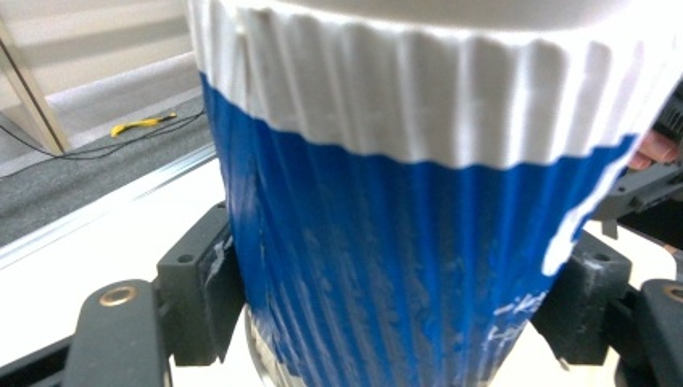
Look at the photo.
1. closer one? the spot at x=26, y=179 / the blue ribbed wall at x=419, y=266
blue ribbed wall at x=419, y=266
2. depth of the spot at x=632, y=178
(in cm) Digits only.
17.4
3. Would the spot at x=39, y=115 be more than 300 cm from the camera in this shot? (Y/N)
N
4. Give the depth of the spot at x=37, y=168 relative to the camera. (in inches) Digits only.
51.0
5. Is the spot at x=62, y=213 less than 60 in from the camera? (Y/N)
Y
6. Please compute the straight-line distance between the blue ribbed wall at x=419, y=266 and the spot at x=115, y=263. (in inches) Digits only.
16.7
